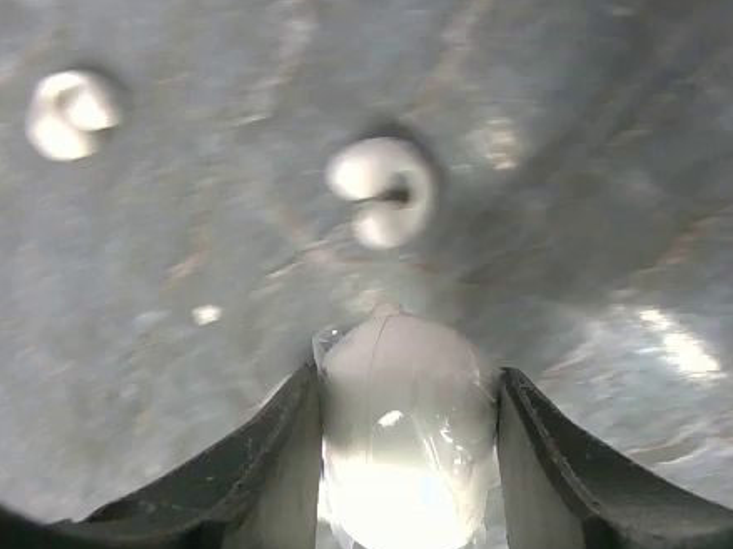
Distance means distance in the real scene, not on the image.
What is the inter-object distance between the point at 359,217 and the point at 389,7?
5.1cm

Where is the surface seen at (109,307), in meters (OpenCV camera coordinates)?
(-0.094, 0.012, 0.249)

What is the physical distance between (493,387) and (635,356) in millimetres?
43

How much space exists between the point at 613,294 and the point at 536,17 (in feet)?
0.220

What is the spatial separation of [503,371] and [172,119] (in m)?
0.121

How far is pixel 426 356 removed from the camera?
14.2cm

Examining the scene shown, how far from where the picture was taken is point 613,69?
13.5 centimetres

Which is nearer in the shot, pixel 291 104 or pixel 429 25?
pixel 429 25

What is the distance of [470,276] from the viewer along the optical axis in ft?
0.565

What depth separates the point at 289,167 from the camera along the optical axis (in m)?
0.184

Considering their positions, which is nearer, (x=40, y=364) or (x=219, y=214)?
(x=219, y=214)

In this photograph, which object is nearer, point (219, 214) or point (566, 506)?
point (566, 506)

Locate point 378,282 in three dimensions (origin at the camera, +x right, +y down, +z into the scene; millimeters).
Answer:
(4, 2, 187)

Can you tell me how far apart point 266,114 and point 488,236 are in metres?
0.069

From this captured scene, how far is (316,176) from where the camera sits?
182mm

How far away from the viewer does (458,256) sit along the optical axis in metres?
0.171

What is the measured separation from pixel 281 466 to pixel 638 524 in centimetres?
5.0

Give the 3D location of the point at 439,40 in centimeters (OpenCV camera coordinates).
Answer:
(1.7, -5.4, 15.0)

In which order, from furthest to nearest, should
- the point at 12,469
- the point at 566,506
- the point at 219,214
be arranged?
the point at 12,469 > the point at 219,214 > the point at 566,506

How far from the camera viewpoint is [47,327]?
27.2cm

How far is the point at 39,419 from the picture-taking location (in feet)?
1.010

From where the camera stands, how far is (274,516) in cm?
7.8

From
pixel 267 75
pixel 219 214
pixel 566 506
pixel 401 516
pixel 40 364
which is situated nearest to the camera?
pixel 566 506
